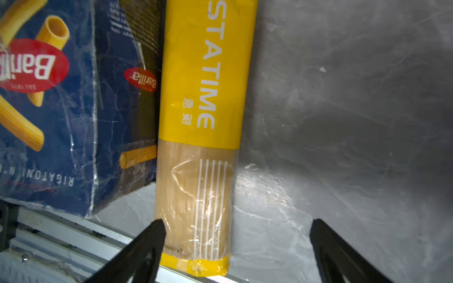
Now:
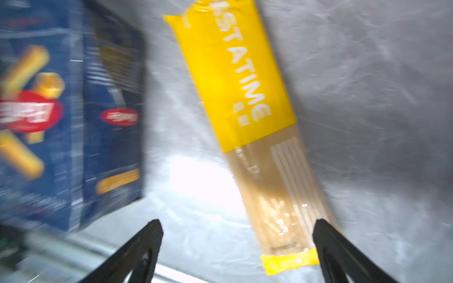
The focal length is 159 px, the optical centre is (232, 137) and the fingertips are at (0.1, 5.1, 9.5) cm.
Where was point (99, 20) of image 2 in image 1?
out of view
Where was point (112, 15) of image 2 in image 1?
out of view
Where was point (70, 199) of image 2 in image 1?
[81, 176]
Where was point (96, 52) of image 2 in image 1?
out of view
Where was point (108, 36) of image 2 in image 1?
out of view
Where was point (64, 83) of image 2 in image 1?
[69, 29]
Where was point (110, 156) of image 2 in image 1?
[129, 126]
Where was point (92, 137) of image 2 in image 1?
[107, 100]
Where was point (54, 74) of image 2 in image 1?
[56, 18]
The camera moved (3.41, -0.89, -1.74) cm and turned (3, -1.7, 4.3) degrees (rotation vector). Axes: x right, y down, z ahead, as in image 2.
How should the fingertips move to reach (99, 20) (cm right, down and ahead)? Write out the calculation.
Match in image 1: out of view, so can't triangulate
Estimated depth ≈ 13.7 cm
Right of the camera ≈ -11.5 cm
Down from the camera ≈ -9.5 cm
From the fingertips = (right, down, depth) − fingertips = (-11.5, -9.5, 13.7) − (0.1, 5.1, 9.5) = (-11.6, -14.6, 4.2) cm
Between the fingers? no
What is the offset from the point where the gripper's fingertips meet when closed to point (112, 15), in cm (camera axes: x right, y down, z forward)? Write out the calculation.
Match in image 1: out of view, so can't triangulate
Estimated depth ≈ 15.0 cm
Right of the camera ≈ -11.4 cm
Down from the camera ≈ -10.8 cm
From the fingertips = (right, down, depth) − fingertips = (-11.4, -10.8, 15.0) − (0.1, 5.1, 9.5) = (-11.5, -15.9, 5.5) cm
Between the fingers? no
